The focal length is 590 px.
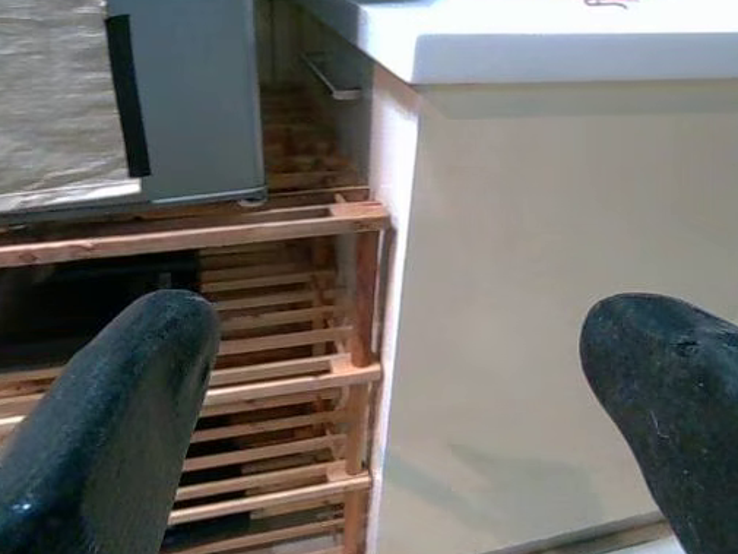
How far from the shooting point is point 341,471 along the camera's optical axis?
29.57 inches

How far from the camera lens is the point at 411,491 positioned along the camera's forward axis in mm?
733

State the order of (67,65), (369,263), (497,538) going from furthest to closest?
(497,538), (369,263), (67,65)

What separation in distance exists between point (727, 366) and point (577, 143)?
462 millimetres

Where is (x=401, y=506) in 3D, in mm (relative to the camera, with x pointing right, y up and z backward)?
(39, -288, -742)

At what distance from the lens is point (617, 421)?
0.095 meters

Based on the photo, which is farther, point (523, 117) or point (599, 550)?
point (599, 550)

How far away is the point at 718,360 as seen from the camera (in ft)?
0.237

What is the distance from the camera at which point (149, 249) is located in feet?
1.528

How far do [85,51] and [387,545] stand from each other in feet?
2.211

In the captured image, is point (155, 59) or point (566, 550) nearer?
point (155, 59)

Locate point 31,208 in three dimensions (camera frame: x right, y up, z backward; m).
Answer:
(-0.255, 0.052, -0.434)

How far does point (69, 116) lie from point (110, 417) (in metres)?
0.415

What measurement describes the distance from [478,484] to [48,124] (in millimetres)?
628

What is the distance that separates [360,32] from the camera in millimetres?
496

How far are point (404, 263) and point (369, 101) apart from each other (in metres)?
0.152

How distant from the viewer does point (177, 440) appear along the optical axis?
85 millimetres

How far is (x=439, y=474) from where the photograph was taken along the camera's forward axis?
0.727 metres

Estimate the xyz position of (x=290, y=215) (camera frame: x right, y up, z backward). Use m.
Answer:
(-0.071, 0.054, -0.519)

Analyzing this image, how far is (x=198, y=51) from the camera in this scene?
0.423 metres

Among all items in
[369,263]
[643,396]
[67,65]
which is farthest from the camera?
[369,263]

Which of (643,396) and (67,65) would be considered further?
(67,65)

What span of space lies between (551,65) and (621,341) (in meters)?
0.402
